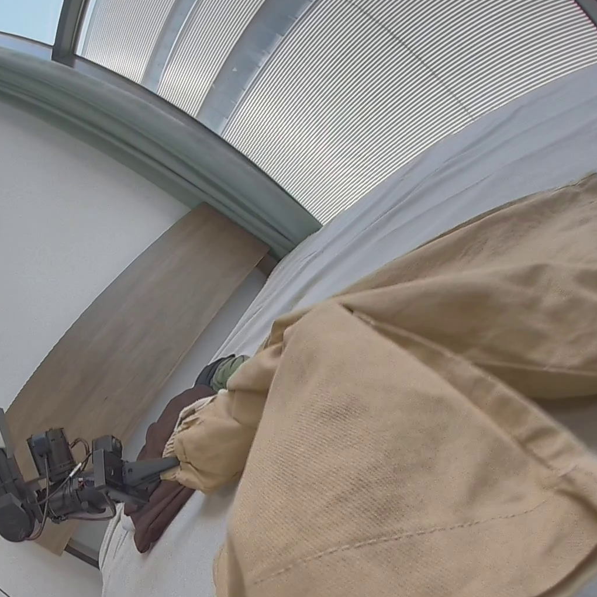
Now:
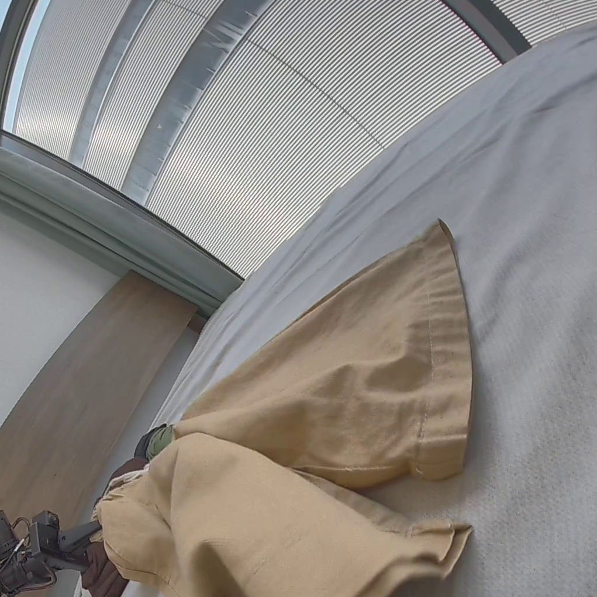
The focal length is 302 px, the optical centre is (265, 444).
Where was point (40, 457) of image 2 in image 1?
[93, 379]
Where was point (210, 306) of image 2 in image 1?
[283, 248]
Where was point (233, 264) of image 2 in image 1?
[311, 208]
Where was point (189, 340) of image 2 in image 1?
[256, 281]
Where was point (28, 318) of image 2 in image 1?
[94, 240]
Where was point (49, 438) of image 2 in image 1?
[104, 361]
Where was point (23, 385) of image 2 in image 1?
[82, 306]
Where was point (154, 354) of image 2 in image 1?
[220, 289]
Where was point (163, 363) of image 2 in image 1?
[229, 300]
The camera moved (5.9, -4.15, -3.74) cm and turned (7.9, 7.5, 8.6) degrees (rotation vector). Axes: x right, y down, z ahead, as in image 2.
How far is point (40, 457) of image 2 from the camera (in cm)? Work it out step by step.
Match in image 1: (93, 379)
Lens distortion: too large to triangulate
Estimated depth ≈ 88.3 cm
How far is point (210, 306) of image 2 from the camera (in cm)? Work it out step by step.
Match in image 1: (283, 248)
Lens distortion: too large to triangulate
Estimated depth ≈ 135.8 cm
